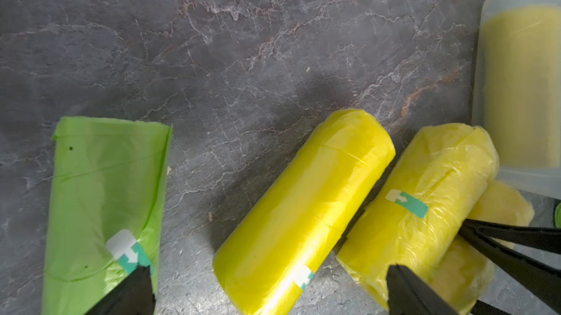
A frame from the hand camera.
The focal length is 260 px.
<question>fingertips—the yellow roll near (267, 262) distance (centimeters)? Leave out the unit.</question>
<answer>4.4</answer>
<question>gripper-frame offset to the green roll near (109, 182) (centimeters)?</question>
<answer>6.8 left, 2.2 up, 2.9 forward</answer>
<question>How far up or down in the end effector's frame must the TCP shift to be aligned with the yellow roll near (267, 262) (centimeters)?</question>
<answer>2.9 down</answer>
